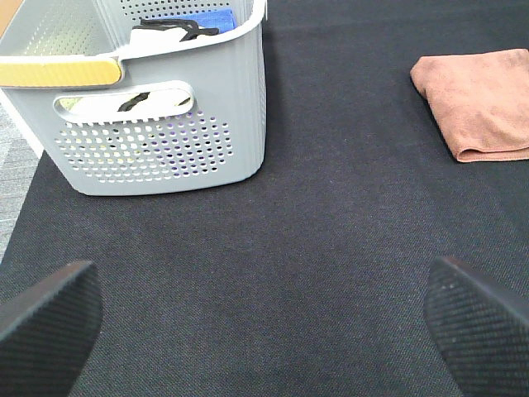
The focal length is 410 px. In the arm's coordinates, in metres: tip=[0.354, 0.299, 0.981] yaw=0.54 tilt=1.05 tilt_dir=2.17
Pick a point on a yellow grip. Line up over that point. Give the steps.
Yellow grip: pixel (62, 70)
Going straight down, the gripper lands: below the image
Error right in the image ≈ -0.161 m
Error up in the image ≈ 0.216 m
Image right, in the arm's axes = (cos(yaw), sin(yaw)) = (cos(0.54), sin(0.54)) = (0.858, 0.514)
Image up, in the arm's axes = (-sin(yaw), cos(yaw)) = (-0.514, 0.858)
Move = error right × image right + error up × image up = -0.161 × (0.858, 0.514) + 0.216 × (-0.514, 0.858) = (-0.249, 0.103) m
Goal = tip + move = (0.354, 0.299) + (-0.249, 0.103) = (0.105, 0.402) m
Length of the move = √((-0.249)² + 0.103²) = 0.269 m
Lined up before the move (within 0.02 m)? 0.269 ≥ 0.02, so no
